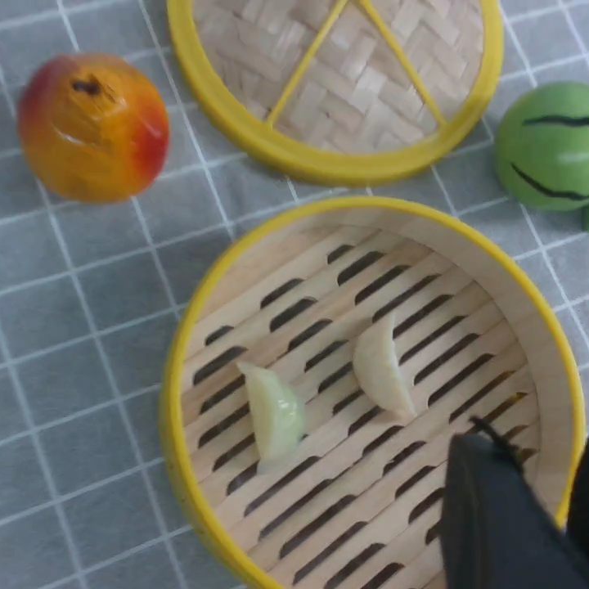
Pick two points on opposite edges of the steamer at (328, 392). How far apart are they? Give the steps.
Actual span ≈ 21.9 cm
Opposite edges: (161, 392), (582, 392)
Span in the image = 582 − 161 = 421 px
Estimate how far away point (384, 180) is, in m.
0.459
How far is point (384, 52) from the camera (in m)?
0.445
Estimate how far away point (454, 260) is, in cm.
42.2
